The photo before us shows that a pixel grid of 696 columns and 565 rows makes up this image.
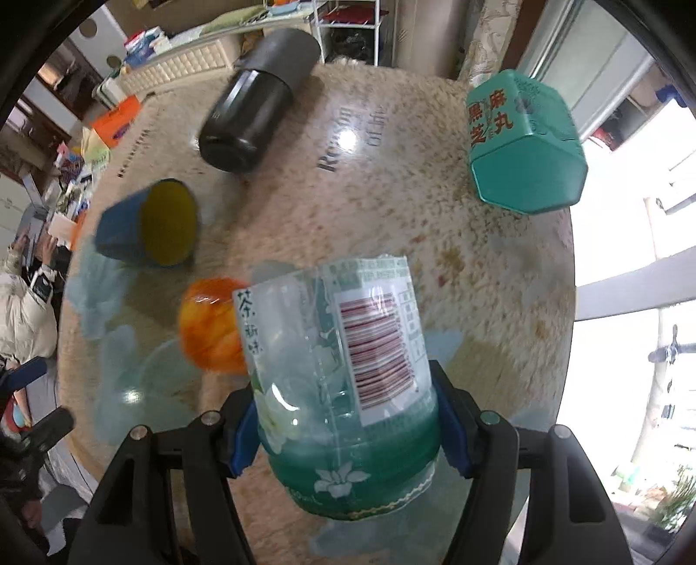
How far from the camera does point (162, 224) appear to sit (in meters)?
0.169

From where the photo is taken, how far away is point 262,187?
0.721ft

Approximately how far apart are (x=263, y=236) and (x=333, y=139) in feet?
0.378

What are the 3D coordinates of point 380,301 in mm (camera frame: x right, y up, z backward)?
(8, -1, -69)

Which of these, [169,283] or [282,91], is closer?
[282,91]

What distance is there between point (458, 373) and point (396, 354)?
146 millimetres

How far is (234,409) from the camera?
3.04 inches

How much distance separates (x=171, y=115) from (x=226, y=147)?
22.7cm

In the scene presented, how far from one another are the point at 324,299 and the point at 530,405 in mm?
221

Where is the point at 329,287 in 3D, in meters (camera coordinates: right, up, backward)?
(-0.005, 0.002, -0.063)

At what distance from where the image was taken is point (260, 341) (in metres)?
0.065

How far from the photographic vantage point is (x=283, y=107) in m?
0.193

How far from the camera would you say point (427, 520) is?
16.8cm

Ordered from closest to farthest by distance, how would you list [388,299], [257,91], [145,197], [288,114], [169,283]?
[388,299], [145,197], [257,91], [169,283], [288,114]

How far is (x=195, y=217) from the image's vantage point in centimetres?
20.9

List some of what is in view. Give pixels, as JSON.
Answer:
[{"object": "clear plastic cup", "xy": [344, 361]}]

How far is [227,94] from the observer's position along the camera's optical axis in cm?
16.7

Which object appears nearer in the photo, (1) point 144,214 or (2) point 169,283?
(1) point 144,214
